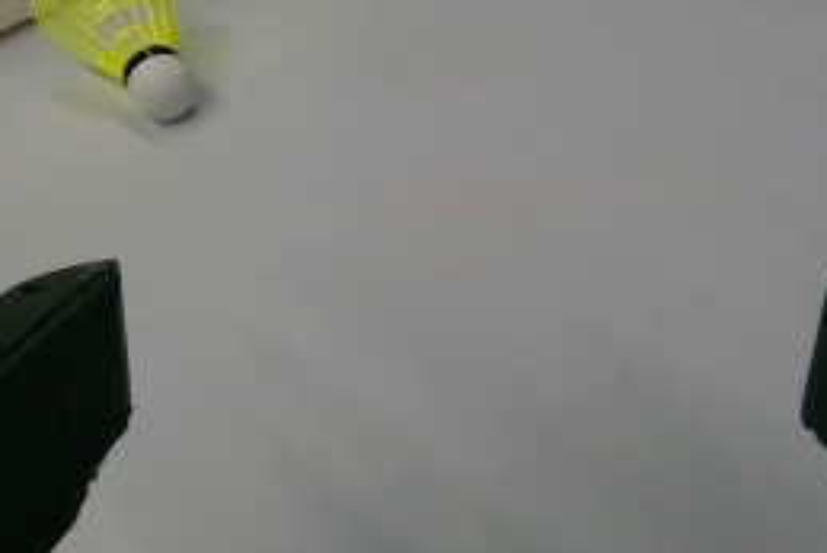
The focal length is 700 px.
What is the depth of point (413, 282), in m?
0.211
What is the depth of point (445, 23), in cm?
32.3
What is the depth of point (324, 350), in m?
0.198
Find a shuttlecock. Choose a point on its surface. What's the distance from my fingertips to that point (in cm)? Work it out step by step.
Where the fingertips would meet: at (449, 270), depth ≈ 11.2 cm
Shuttlecock: at (119, 17), depth ≈ 28.7 cm
Ahead = object depth - fingertip depth = 28.7 - 11.2 = 17.5 cm
Right of the fingertips ≈ -12.3 cm
Down from the fingertips ≈ -9.5 cm
Straight-line distance = sqrt(ahead^2 + right^2 + down^2) = sqrt(17.5^2 + (-12.3)^2 + (-9.5)^2) = 23.4 cm
